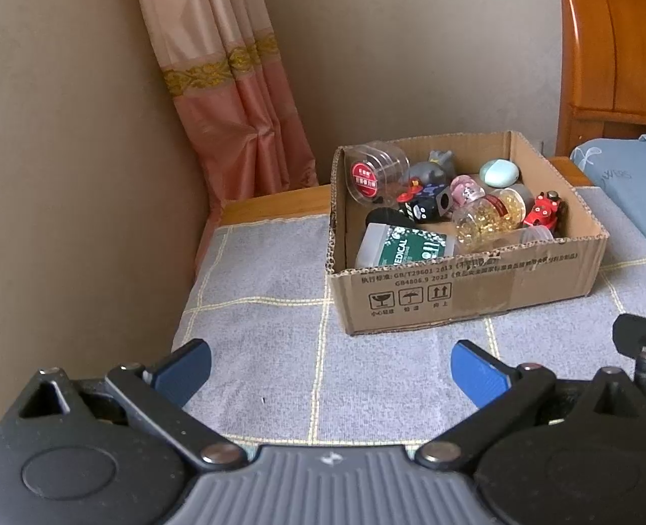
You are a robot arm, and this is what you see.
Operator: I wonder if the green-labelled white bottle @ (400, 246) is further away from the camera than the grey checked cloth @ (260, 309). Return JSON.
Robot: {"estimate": false}
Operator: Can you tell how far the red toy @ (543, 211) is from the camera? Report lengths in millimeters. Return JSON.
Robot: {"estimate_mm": 314}
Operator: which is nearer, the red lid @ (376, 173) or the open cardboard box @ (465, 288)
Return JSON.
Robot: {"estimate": "open cardboard box"}
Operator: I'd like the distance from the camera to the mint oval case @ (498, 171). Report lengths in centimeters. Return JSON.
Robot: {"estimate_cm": 43.3}
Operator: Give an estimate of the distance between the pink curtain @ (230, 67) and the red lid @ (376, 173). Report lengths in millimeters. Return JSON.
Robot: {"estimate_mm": 401}
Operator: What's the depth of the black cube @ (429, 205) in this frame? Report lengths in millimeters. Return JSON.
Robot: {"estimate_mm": 388}
